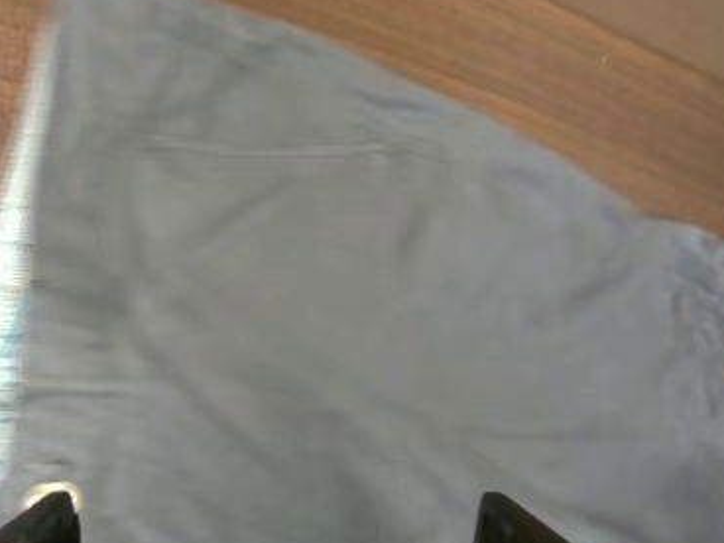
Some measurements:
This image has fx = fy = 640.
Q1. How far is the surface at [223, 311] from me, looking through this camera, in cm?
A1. 28.9 cm or so.

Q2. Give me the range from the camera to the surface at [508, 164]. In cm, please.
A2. The surface at [508, 164] sits about 41.9 cm away.

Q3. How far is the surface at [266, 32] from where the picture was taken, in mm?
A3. Its depth is about 341 mm.

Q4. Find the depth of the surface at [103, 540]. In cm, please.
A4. Roughly 23.8 cm.

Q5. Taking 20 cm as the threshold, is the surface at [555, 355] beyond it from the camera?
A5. Yes.

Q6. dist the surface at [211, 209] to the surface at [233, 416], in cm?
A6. Roughly 9.7 cm.

